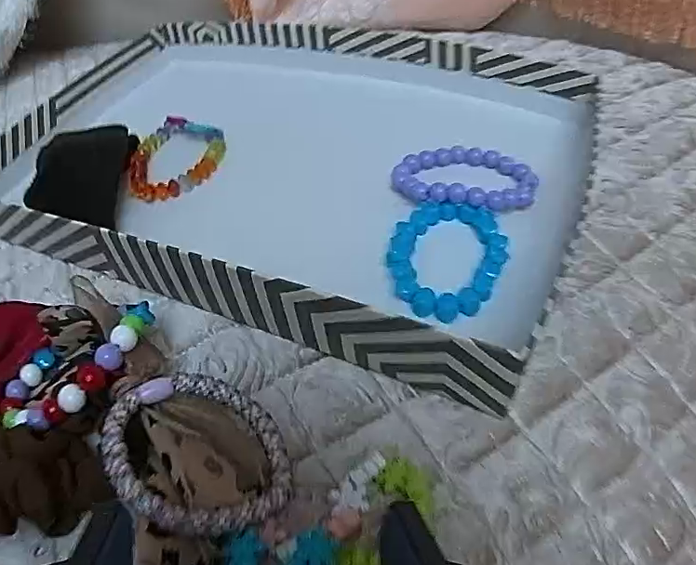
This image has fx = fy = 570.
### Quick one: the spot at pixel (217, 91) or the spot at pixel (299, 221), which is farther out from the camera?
The spot at pixel (217, 91).

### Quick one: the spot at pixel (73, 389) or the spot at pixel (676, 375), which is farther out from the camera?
The spot at pixel (676, 375).

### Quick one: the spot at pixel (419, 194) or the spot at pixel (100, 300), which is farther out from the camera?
The spot at pixel (419, 194).

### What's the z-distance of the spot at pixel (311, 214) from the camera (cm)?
27.6cm.

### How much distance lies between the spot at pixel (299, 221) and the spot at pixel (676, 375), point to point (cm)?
18.3cm.

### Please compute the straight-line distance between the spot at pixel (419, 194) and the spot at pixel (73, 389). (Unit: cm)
17.4cm.

